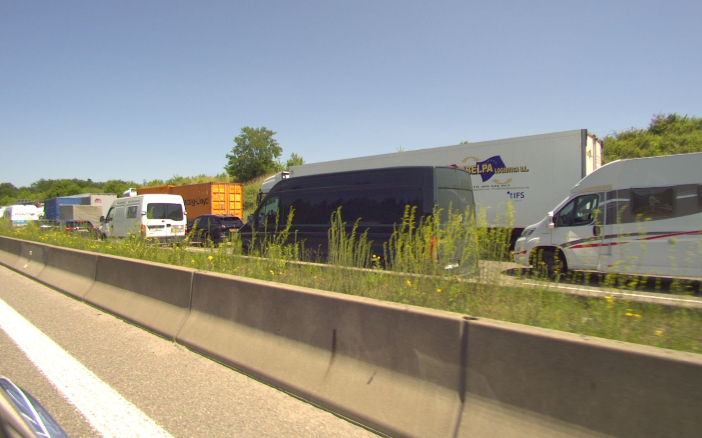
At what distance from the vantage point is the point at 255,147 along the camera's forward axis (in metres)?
52.3

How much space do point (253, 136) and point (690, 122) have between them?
44491 mm

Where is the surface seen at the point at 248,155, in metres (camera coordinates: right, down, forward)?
(-14.01, -8.55, 54.08)

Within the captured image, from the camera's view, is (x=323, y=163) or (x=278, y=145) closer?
(x=323, y=163)

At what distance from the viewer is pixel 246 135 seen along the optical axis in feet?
182

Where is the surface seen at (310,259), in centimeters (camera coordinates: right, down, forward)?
(-90, 87, 885)

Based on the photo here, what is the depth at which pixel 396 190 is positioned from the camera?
751cm

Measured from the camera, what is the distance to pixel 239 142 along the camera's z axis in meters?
54.0

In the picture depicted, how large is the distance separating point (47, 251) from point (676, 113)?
125 ft

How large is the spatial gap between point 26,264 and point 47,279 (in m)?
2.59

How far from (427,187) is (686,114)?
109ft

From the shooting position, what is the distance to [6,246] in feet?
41.8

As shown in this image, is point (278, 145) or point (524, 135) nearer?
point (524, 135)

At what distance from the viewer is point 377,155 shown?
16794mm

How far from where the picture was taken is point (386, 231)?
294 inches

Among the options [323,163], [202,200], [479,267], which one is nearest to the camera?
[479,267]

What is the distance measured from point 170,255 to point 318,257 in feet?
9.76

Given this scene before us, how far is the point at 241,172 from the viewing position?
54010mm

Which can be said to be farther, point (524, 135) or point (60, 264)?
point (524, 135)

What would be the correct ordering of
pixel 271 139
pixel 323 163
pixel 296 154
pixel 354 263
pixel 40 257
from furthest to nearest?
pixel 271 139, pixel 296 154, pixel 323 163, pixel 40 257, pixel 354 263

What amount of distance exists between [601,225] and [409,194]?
185 inches

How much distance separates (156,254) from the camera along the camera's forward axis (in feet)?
25.1

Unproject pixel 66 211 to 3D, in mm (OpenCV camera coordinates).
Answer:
(-24710, -624, 34198)
